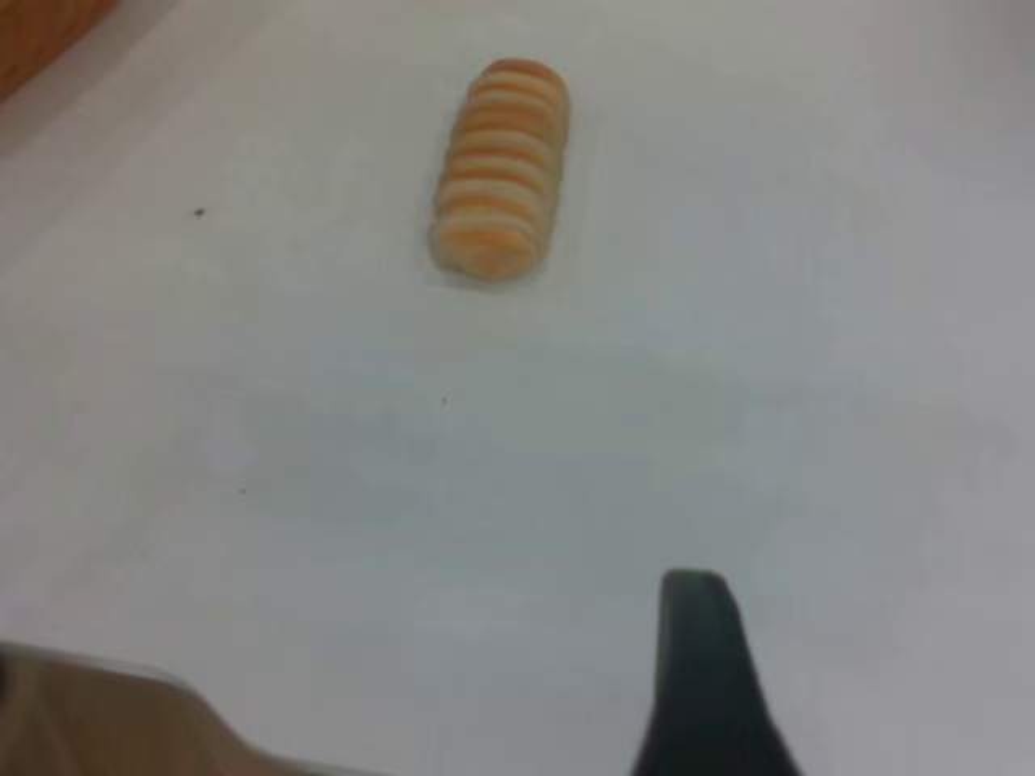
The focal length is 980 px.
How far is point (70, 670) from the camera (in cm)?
41.3
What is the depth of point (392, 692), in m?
0.41
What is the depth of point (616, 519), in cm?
46.0
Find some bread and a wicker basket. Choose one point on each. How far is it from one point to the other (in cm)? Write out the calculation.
Bread: pixel (505, 157), depth: about 51.3 cm
Wicker basket: pixel (38, 28), depth: about 51.9 cm
Offset across the image: about 25.4 cm
Depth offset = 51.9 - 51.3 = 0.6 cm
Total distance = sqrt(offset across the image^2 + depth offset^2) = sqrt(25.4^2 + 0.6^2) = 25.4 cm
